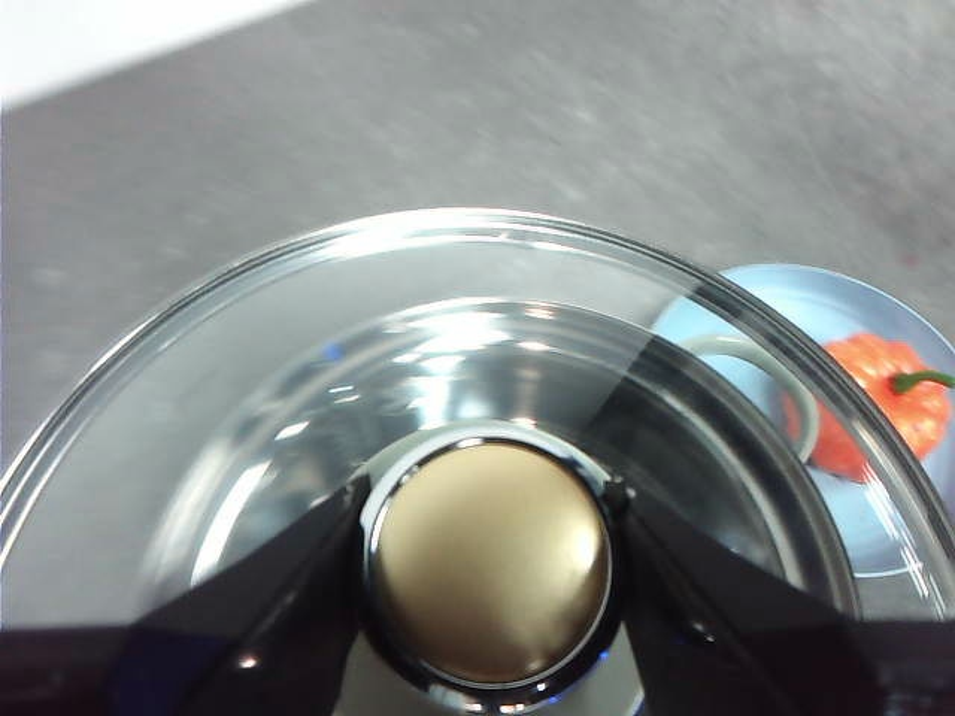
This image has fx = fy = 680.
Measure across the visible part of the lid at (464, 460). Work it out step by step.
Real size ~ 21.3 cm
Endpoints: (17, 460), (915, 460)
Size in the image = 915 - 17 = 898 px
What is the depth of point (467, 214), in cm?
20.0
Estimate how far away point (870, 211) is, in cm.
50.6
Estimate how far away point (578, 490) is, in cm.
10.8
